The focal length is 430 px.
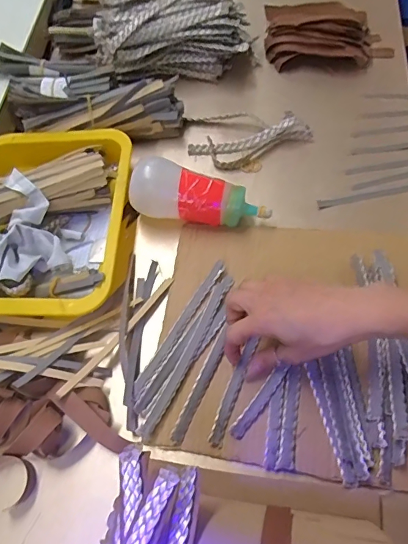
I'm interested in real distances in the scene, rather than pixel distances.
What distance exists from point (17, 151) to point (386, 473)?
0.550 meters

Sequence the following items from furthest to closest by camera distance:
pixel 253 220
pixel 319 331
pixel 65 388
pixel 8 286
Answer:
1. pixel 253 220
2. pixel 8 286
3. pixel 65 388
4. pixel 319 331

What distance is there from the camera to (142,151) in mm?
596

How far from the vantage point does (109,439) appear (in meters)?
0.387

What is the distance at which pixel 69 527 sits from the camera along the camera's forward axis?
372 millimetres

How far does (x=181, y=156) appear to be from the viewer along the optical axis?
1.920ft

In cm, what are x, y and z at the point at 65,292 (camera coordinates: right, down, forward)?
(-14.9, 2.3, 46.3)

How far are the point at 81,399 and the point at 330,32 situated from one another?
564 mm

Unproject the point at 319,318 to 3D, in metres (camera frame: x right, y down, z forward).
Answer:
(0.093, 0.038, 0.348)

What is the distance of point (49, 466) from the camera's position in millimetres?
392

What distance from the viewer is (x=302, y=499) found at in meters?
0.357

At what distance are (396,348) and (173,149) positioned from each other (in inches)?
14.55

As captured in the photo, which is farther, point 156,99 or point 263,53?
point 263,53

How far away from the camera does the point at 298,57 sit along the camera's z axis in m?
0.631

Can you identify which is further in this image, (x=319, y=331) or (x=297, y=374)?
(x=297, y=374)

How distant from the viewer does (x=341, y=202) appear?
0.527 metres

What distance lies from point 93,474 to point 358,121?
0.524 meters

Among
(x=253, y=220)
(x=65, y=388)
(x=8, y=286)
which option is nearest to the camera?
(x=65, y=388)

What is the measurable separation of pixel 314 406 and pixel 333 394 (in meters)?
0.021

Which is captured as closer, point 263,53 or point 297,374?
point 297,374

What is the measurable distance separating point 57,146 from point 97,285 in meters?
0.221

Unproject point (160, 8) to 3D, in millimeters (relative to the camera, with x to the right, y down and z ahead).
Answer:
(-57, -335, 604)

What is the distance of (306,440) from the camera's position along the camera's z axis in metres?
0.382
